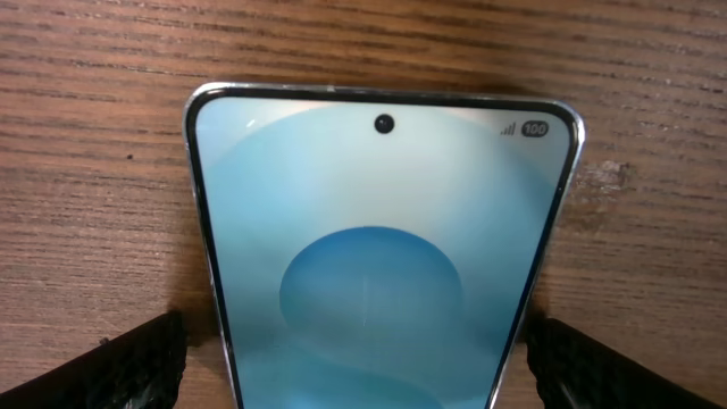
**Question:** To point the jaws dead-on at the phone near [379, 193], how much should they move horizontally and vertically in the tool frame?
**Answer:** right by 0.4 centimetres, up by 4.3 centimetres

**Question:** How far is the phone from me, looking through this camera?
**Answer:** 7.0 centimetres

